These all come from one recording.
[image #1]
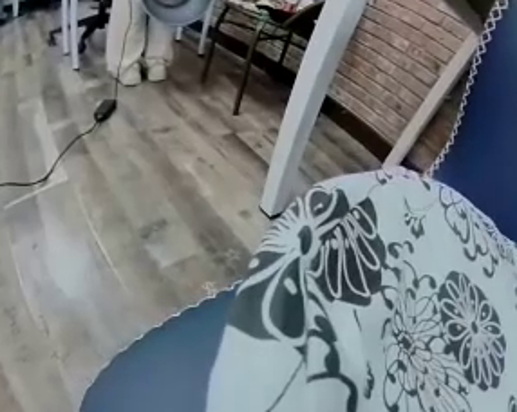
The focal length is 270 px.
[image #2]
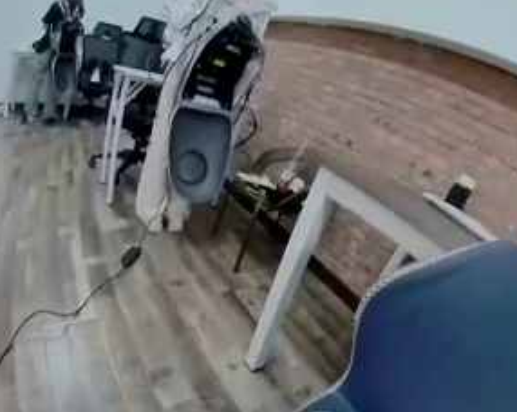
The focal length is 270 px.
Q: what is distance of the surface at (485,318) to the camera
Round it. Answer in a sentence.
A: The distance between the lens and the surface at (485,318) is 0.3 m.
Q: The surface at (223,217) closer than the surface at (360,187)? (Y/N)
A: N
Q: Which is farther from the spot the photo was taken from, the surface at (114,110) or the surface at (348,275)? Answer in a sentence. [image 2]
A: Between the surface at (114,110) and the surface at (348,275), the one lying at greater depth is the surface at (114,110).
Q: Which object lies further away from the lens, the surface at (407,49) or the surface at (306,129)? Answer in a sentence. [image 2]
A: Of the surface at (407,49) and the surface at (306,129), the more remote from the camera is the surface at (306,129).
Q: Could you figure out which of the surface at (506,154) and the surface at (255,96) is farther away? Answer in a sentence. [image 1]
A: Depth comparison of the surface at (506,154) and the surface at (255,96): the farther is the surface at (255,96).
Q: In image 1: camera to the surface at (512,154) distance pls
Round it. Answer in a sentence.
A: The surface at (512,154) appears at a camera distance of 0.2 m.
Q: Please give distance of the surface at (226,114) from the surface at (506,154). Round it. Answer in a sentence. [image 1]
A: The distance of the surface at (226,114) from the surface at (506,154) is about 1.1 m.
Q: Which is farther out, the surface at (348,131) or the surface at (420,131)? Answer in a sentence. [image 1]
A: Of the surface at (348,131) and the surface at (420,131), the one with the larger depth is the surface at (348,131).
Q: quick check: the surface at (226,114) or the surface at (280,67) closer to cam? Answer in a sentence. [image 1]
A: The surface at (226,114) and the surface at (280,67) differ in depth, and the closer of them is the surface at (226,114).
